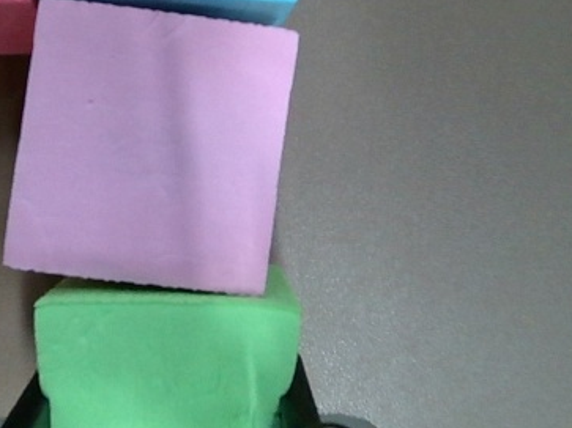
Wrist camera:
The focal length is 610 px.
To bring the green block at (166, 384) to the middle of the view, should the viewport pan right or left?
Left.
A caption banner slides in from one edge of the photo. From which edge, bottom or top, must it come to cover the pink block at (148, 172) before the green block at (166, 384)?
Top.
